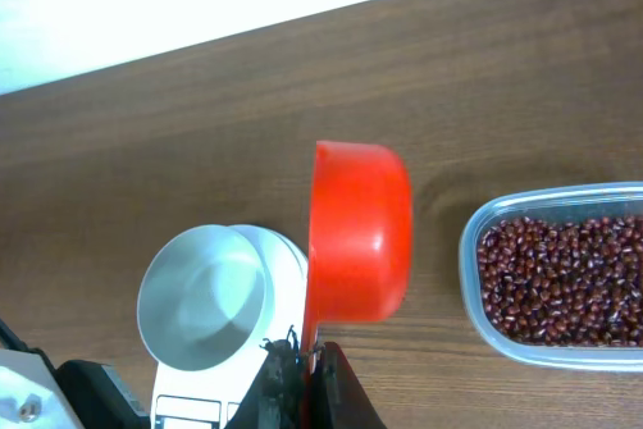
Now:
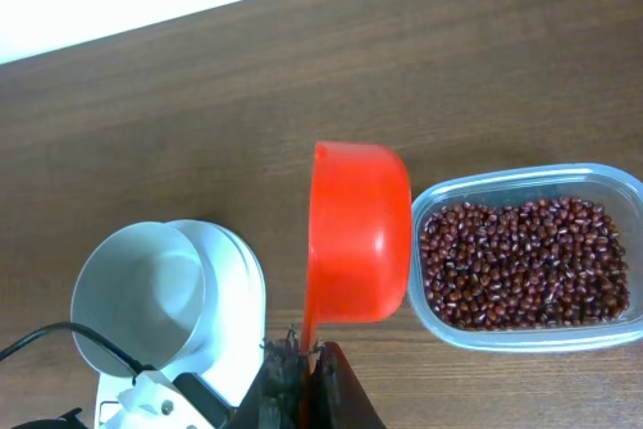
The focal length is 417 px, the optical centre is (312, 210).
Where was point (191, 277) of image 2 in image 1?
[249, 281]
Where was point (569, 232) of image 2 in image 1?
[634, 251]
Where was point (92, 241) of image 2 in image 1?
[153, 242]
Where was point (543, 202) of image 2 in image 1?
[607, 220]
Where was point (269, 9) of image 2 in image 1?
[326, 26]
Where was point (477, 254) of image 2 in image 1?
[536, 269]
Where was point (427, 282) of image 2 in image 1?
[484, 294]
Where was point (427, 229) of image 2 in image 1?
[485, 242]
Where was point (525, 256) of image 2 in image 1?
[587, 273]
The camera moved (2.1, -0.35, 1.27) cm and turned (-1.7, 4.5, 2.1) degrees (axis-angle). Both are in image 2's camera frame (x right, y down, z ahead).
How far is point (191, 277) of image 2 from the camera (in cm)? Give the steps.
In image 1: (249, 281)
Lens distortion: small
With the camera's turn undone = (249, 281) rotated by (1.7, -4.5, -2.1) degrees = (218, 272)
Shift in x = 218 - 191 = 27 px
Pixels from centre = 218 - 312 = -94 px
Depth = (focal length · move right - pixels from centre · move ahead) / shift = (417 · 2.1 - (-94) · 1.27) / 27 = (875.7 - (-119.38)) / 27 = 995.08 / 27 = 36.9 cm
